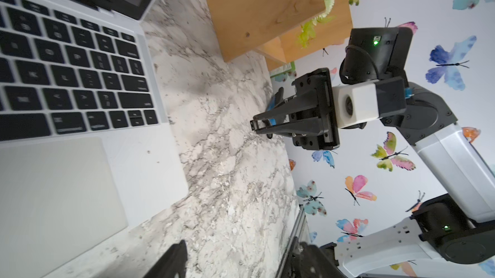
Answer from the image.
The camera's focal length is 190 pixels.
1. To get the tool pointing straight at the laptop at pixel (78, 170), which way do I go and by how much, in cm?
13.8 centimetres left / 0.1 centimetres up.
2. Moving forward 3 centimetres along where it's aimed, does the hand stay short of the laptop at pixel (78, 170)?
Yes.
